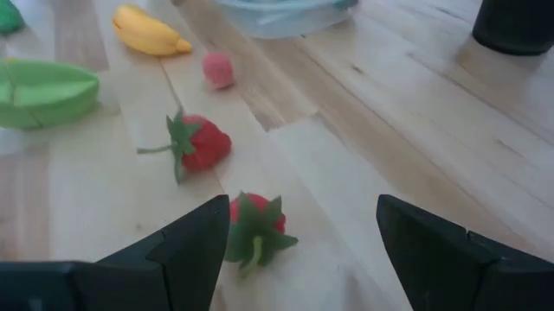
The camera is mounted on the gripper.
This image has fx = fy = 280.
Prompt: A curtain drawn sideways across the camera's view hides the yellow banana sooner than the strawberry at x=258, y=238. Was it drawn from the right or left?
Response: Left

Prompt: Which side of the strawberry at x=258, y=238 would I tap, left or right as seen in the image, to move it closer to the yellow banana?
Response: Right

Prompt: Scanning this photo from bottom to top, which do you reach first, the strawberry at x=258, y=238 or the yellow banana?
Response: The strawberry

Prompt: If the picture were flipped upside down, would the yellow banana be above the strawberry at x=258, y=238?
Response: No

